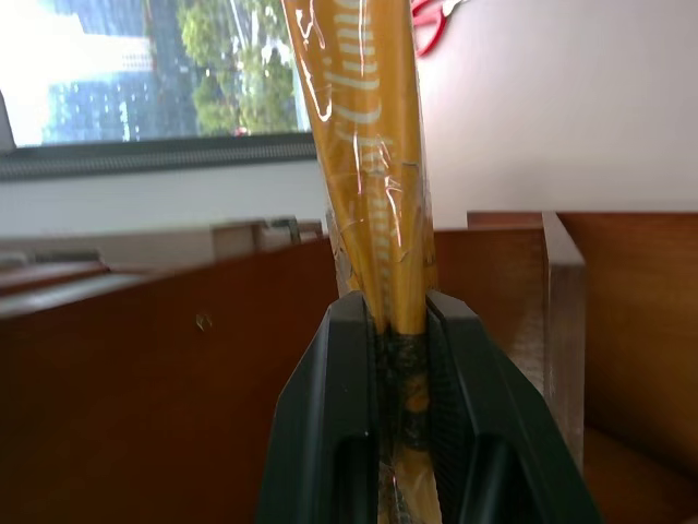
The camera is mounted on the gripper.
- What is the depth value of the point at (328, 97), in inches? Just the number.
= 3.5
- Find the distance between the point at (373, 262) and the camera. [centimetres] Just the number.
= 8.4
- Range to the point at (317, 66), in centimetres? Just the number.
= 8.8
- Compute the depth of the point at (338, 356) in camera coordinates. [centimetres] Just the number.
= 6.9
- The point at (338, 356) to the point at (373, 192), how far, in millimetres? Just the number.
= 33
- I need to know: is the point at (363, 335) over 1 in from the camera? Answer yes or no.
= yes
